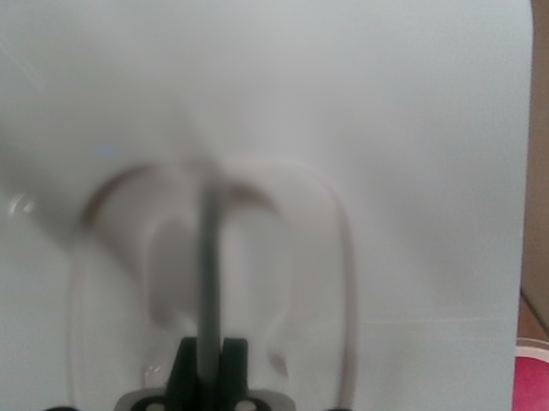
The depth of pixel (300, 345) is 188 millimetres.
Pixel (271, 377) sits 188 millimetres from the camera.
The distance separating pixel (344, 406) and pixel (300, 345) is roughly 29 millimetres.
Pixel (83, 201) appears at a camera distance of 166 millimetres.
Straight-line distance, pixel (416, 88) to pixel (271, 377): 112 millimetres.
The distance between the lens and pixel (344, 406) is 193 millimetres.
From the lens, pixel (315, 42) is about 170 millimetres away.
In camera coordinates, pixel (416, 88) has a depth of 180 millimetres.
